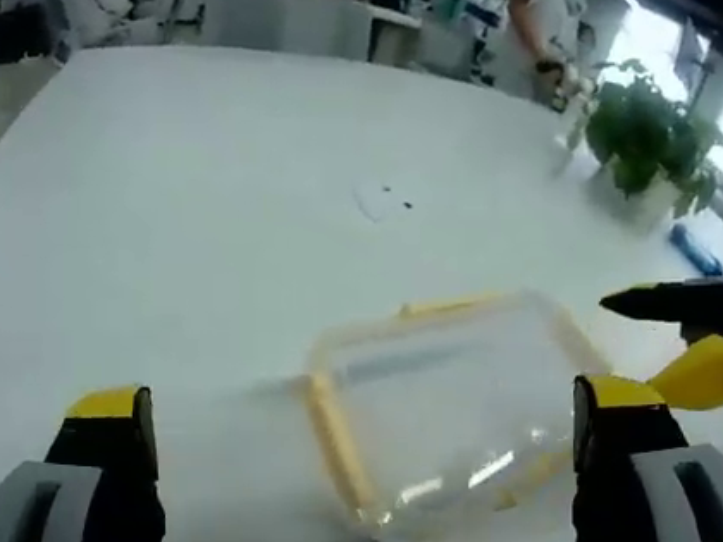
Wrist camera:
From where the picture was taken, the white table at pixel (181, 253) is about 27 centimeters away.
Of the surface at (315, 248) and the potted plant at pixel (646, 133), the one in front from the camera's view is the surface at (315, 248).
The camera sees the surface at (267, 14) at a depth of 68 centimeters.
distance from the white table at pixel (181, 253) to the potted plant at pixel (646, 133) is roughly 74 centimeters
